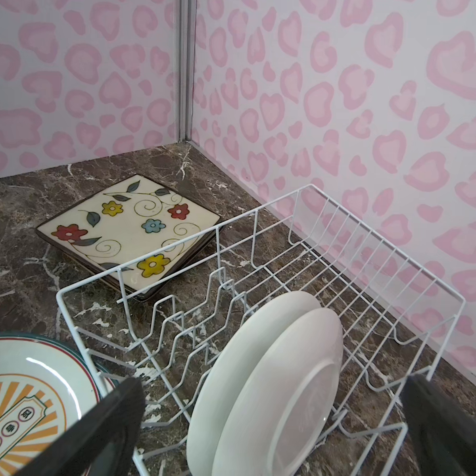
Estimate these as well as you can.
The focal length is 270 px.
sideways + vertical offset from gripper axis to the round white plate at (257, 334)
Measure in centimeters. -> 1.4 to the left and 8.4 down
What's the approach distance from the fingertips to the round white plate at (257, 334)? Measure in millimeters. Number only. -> 109
